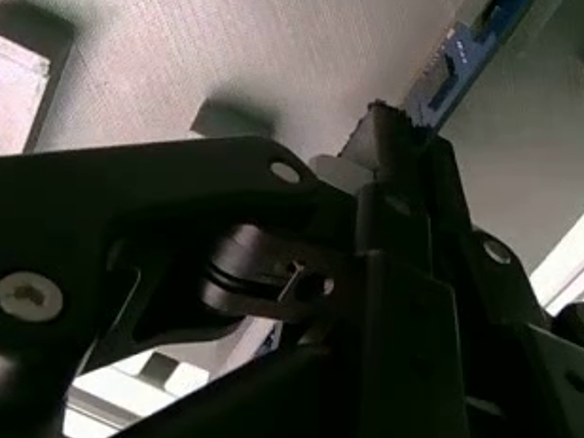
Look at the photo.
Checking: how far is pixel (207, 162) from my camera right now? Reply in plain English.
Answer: Its depth is about 0.111 meters.
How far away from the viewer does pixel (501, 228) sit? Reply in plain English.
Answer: Roughly 0.179 meters from the viewpoint.
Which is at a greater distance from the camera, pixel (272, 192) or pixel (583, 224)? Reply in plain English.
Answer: It would be pixel (583, 224).
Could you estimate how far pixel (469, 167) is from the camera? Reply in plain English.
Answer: Roughly 0.171 meters from the viewpoint.
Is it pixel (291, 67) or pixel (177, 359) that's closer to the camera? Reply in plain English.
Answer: Pixel (291, 67) is closer.
